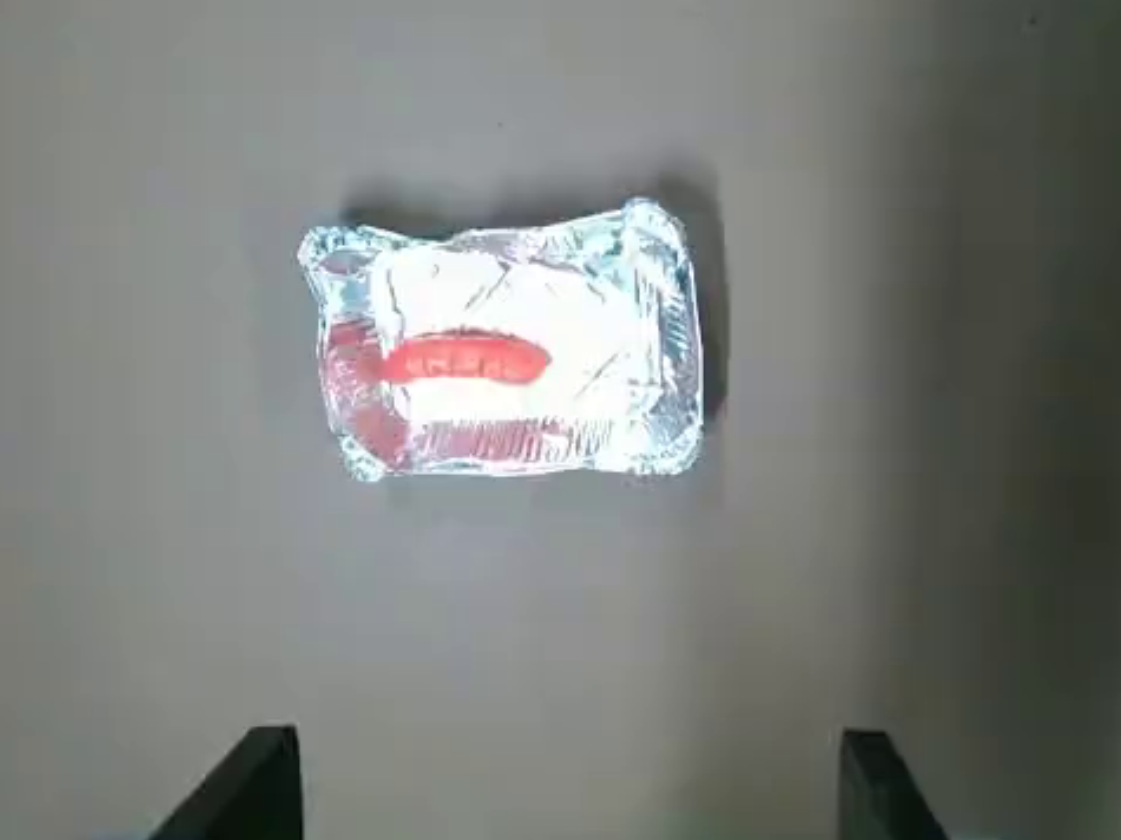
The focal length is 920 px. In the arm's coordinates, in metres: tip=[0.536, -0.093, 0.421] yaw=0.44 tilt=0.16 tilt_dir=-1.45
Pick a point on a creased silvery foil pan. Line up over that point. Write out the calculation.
Creased silvery foil pan: at (496, 352)
Spot straight below the gripper: (658, 341)
Offset right in the image ≈ -0.098 m
Offset up in the image ≈ -0.008 m
Image right, in the arm's axes = (cos(yaw), sin(yaw)) = (cos(0.44), sin(0.44)) = (0.905, 0.426)
Image up, in the arm's axes = (-sin(yaw), cos(yaw)) = (-0.426, 0.905)
Move = offset right · image right + offset up · image up = -0.098 · (0.905, 0.426) + (-0.008) · (-0.426, 0.905) = (-0.085, -0.049) m
Target = tip + move = (0.536, -0.093) + (-0.085, -0.049) = (0.451, -0.142) m
Distance to move = √((-0.085)² + (-0.049)²) = 0.098 m
Lined up before moving (within 0.02 m)? 0.098 ≥ 0.02, so no
